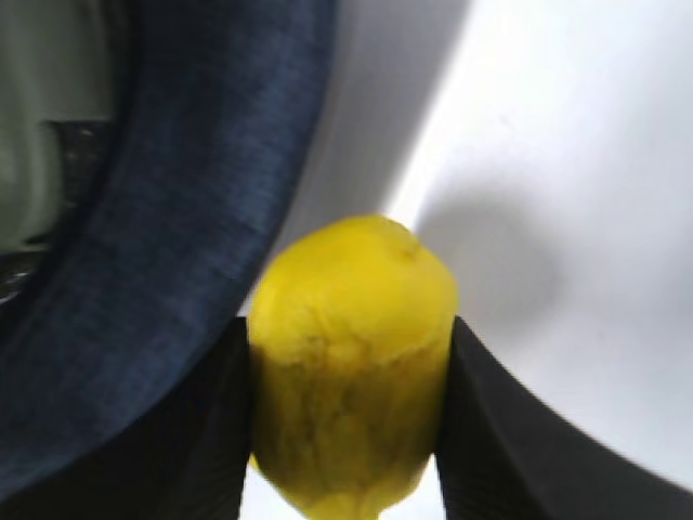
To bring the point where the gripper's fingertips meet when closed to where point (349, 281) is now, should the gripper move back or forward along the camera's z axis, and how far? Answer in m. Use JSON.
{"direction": "back", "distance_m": 0.025}

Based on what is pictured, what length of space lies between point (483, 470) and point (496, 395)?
0.012 metres

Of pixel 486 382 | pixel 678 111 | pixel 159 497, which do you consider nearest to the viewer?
pixel 159 497

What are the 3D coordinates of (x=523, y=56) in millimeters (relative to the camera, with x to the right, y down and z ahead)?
(50, -52, 152)

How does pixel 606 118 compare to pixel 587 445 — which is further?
pixel 606 118

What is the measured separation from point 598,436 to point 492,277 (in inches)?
2.17

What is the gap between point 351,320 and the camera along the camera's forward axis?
0.304ft

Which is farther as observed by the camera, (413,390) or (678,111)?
(678,111)

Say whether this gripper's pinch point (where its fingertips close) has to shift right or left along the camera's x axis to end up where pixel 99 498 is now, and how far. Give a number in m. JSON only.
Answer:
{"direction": "left", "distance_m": 0.027}

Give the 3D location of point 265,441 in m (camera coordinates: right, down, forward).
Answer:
(-0.015, 0.037, 0.100)

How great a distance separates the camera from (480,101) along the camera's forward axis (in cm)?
16.0

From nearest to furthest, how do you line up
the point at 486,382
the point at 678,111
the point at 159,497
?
the point at 159,497 → the point at 486,382 → the point at 678,111

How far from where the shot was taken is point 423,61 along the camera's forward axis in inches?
6.52

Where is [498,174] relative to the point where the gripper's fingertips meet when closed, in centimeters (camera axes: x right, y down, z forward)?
(4.7, -4.5, 4.0)

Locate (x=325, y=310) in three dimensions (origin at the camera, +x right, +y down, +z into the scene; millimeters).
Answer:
(-4, 12, 93)

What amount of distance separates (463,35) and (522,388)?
111 mm

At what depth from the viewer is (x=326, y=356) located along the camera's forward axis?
9.2 centimetres

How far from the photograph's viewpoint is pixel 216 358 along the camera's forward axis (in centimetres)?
9.8

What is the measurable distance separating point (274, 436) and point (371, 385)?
0.069 ft

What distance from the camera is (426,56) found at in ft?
0.541

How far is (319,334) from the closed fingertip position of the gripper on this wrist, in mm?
30

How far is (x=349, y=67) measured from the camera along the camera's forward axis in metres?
0.178

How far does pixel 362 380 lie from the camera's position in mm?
92

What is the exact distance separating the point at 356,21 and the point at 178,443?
144mm

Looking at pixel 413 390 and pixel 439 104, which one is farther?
pixel 439 104

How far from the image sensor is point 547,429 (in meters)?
0.075

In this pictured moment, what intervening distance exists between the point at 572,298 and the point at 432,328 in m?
0.079
